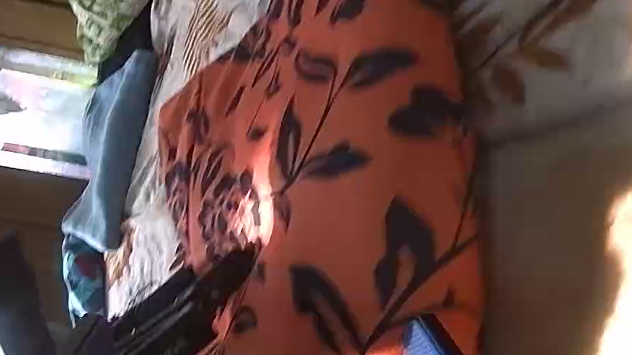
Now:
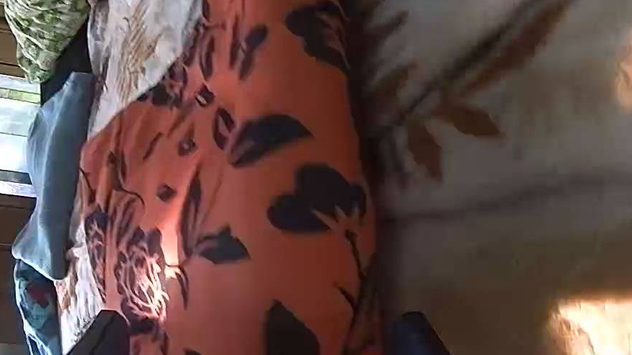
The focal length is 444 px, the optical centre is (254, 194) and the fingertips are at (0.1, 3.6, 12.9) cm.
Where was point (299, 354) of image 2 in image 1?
[418, 243]
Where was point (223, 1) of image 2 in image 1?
out of view
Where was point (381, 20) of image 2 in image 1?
out of view
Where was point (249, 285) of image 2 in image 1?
[368, 187]
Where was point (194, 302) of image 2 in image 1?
[297, 222]
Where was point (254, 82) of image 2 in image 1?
[365, 22]
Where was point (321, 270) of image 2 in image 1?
[435, 171]
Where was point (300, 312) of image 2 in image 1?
[417, 207]
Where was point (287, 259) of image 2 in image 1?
[406, 162]
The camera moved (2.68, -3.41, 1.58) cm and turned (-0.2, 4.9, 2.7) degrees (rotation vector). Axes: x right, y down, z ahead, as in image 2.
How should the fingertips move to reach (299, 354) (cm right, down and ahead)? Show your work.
Match in image 1: (418, 243)
Lens distortion: small
With the camera's turn undone = (418, 243) rotated by (0.2, -4.9, -2.7) degrees = (378, 233)
Disparity in y = 233 - 354 = -121 px
Pixels from centre = 233 - 194 = 39 px
Depth = (focal length · move down - pixels from centre · move ahead) / disparity = (444 · (-3.41) - 39 · 1.58) / (-121) = (-1514.04 - 61.62) / (-121) = -1575.66 / (-121) = 13.0 cm
Right of the camera ≈ 1.4 cm
Down from the camera ≈ 4.9 cm
From the fingertips = (right, down, depth) - fingertips = (1.4, 4.9, 13.0) - (0.1, 3.6, 12.9) = (1.3, 1.3, 0.1) cm
Would closing now pinch that exact spot? maybe
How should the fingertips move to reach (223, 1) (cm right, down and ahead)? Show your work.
Match in image 1: out of view, so can't triangulate
Depth by eye ≈ 18.0 cm
Right of the camera ≈ -1.4 cm
Down from the camera ≈ -8.4 cm
From the fingertips = (right, down, depth) - fingertips = (-1.4, -8.4, 18.0) - (0.1, 3.6, 12.9) = (-1.5, -12.0, 5.1) cm
Would closing now pinch that exact spot? no
